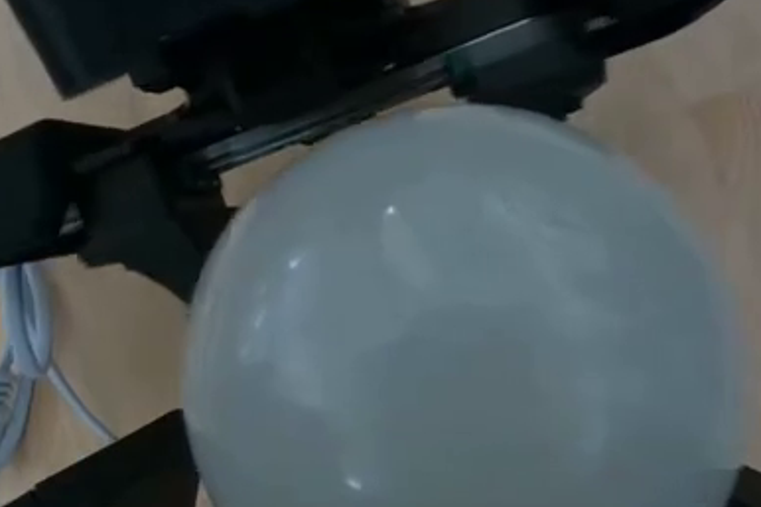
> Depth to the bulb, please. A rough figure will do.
0.07 meters
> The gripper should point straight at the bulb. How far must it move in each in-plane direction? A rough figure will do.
Right 0.00 meters; up 0.03 meters
